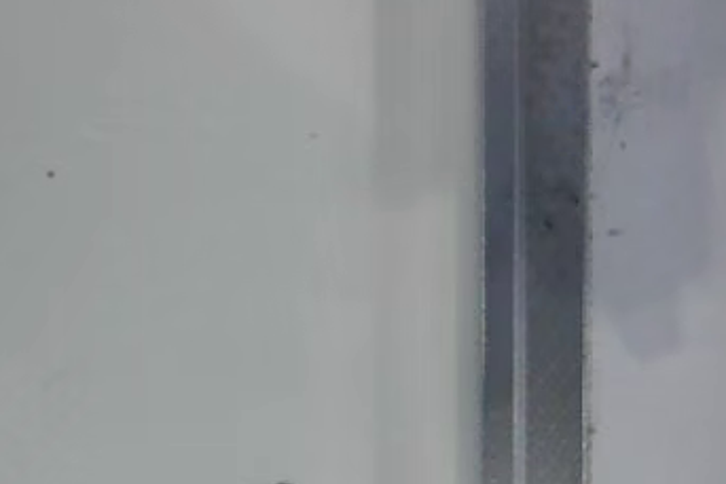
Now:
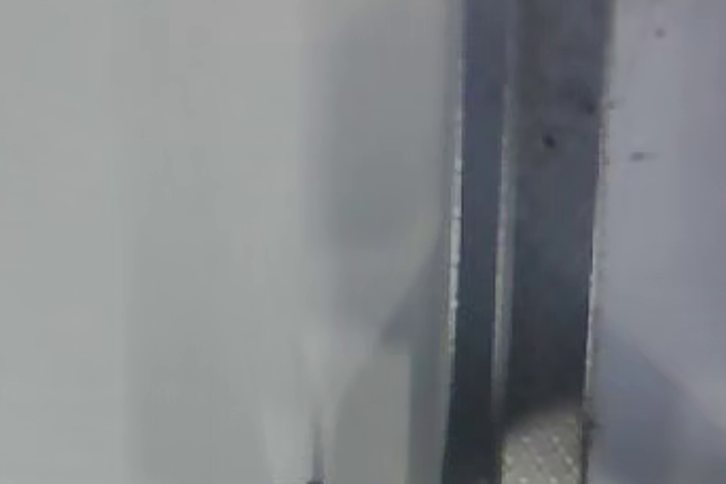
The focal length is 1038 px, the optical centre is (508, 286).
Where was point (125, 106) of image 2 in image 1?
[254, 212]
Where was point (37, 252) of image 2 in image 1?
[192, 316]
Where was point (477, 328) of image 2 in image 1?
[502, 360]
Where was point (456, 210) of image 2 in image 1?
[484, 274]
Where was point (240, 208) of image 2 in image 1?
[332, 279]
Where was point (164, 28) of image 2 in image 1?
[281, 158]
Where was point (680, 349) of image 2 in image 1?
[652, 371]
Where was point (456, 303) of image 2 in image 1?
[486, 342]
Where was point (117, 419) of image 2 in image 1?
[245, 435]
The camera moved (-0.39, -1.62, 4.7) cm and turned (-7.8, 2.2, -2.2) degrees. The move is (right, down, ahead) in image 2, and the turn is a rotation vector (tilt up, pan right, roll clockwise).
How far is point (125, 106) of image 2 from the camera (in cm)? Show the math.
Same point in image 1: (254, 212)
Lens distortion: small
With the camera's turn undone = (254, 212) rotated by (7.8, -2.2, 2.2) degrees = (212, 55)
Parallax in x = 212 - 125 = 87 px
Pixels from centre = 212 - 508 = -296 px
Depth = (focal length * move right - pixels from centre * move ahead) / parallax = (1038 * (-0.39) - (-296) * 4.7) / 87 = (-404.82 - (-1391.2)) / 87 = 986.38 / 87 = 11.3 cm
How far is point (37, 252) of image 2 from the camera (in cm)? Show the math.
Same point in image 1: (192, 316)
Lens distortion: small
With the camera's turn undone = (192, 316) rotated by (7.8, -2.2, 2.2) degrees = (148, 161)
Parallax in x = 148 - 37 = 111 px
Pixels from centre = 148 - 508 = -360 px
Depth = (focal length * move right - pixels from centre * move ahead) / parallax = (1038 * (-0.39) - (-360) * 4.7) / 111 = (-404.82 - (-1692)) / 111 = 1287.18 / 111 = 11.6 cm
